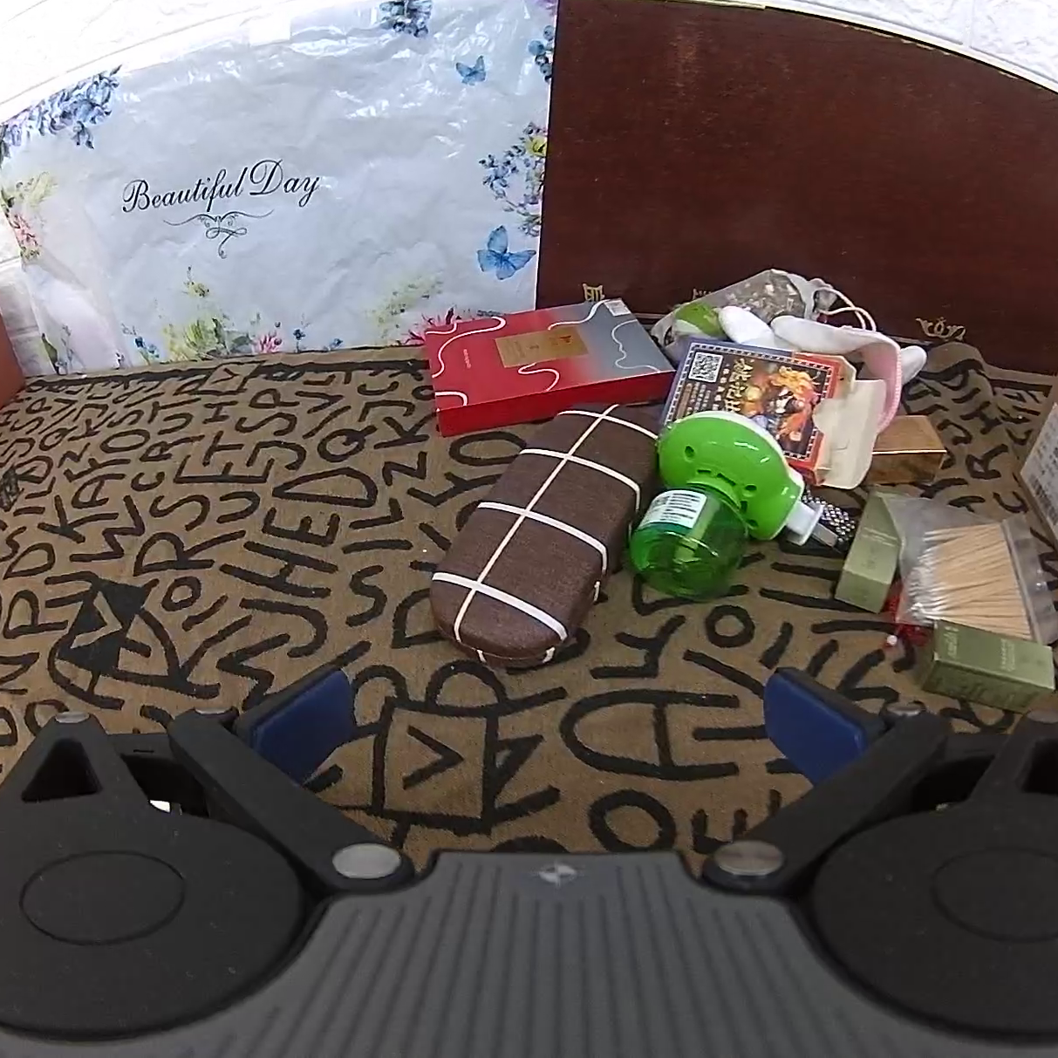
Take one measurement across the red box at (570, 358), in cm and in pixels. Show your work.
True size ≈ 13.5 cm
Endpoints: (433, 381), (655, 344)
Size in pixels = √((655 - 433)² + (381 - 344)²) = 225 px
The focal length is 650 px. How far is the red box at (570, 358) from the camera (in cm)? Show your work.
Distance = focal length × true size / size in pixels = 650 × 13.5 / 225 = 39.0 cm
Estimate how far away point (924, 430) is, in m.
0.32
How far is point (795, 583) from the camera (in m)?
0.28
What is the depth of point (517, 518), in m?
0.27
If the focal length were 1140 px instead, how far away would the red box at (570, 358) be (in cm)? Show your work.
Distance = focal length × true size / size in pixels = 1140 × 13.5 / 225 = 68.4 cm
